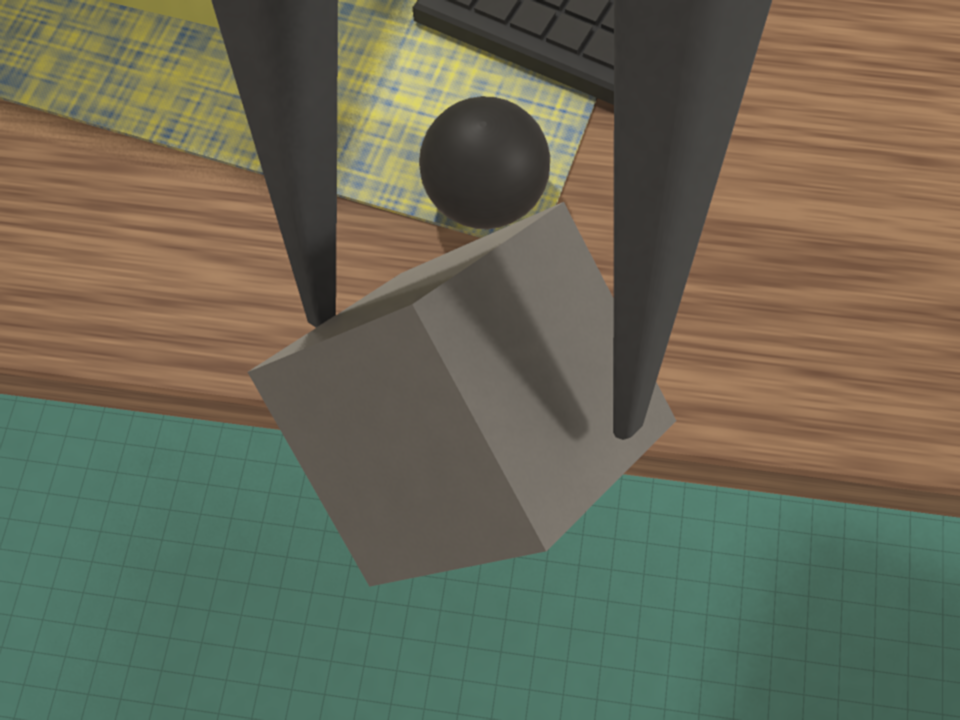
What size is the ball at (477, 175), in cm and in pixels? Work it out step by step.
Actual span ≈ 5.5 cm
Edges: (455, 221), (514, 103)
Span in the image = √((514 − 455)² + (221 − 103)²) = 132 px
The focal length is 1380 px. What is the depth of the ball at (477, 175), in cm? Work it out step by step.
Depth = focal length × actual span ÷ span in the image = 1380 × 5.5 ÷ 132 = 57.5 cm
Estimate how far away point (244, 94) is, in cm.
26.0
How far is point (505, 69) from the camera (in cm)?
65.0
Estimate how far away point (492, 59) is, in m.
0.653
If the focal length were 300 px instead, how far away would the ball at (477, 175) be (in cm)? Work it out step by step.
Depth = focal length × actual span ÷ span in the image = 300 × 5.5 ÷ 132 = 12.5 cm
